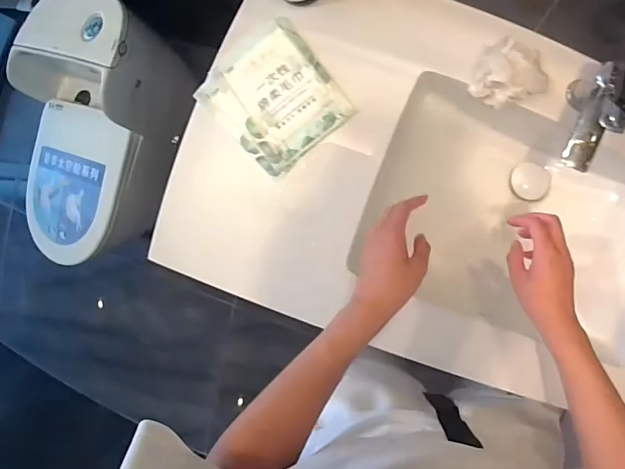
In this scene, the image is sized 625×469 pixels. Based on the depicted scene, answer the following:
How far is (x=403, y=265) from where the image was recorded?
52.5 centimetres

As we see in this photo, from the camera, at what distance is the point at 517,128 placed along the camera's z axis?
765 mm

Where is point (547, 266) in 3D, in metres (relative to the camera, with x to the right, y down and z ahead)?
(0.271, 0.034, 0.502)

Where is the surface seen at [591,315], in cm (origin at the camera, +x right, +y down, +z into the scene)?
(44.5, 12.6, 66.0)

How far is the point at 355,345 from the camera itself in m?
0.484

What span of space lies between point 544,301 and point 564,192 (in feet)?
1.089

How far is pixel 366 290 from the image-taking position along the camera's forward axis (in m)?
0.508

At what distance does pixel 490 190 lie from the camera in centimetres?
77.1

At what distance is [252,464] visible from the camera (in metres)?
0.402

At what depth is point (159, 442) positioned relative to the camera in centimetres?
35.8

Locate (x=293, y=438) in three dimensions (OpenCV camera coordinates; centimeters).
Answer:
(-2.7, 19.0, 42.6)

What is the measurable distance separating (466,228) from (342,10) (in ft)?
1.370

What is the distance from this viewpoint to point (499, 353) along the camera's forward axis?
647 millimetres

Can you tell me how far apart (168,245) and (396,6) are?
496mm

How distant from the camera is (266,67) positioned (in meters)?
0.694
